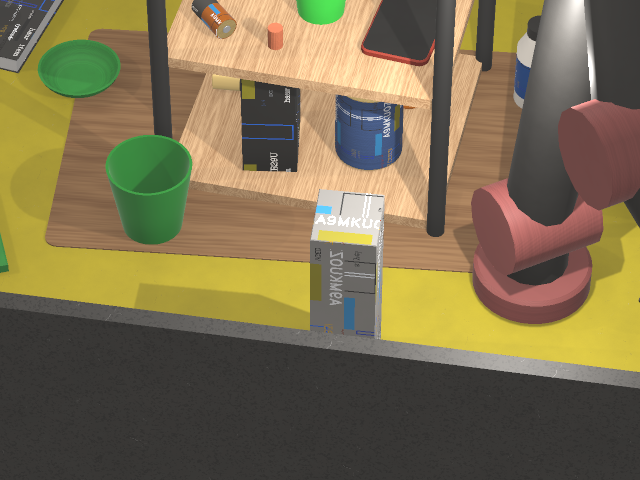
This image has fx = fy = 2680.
estimated 3D distance, the box @ (347, 264) to the battery @ (215, 17) ... 35 centimetres
d(the cup @ (150, 186), the cap @ (275, 36)) ... 23 centimetres
measured distance the spot at pixel (533, 216) to the spot at pixel (494, 308) ... 14 centimetres
the box @ (347, 264) z-depth ... 260 centimetres
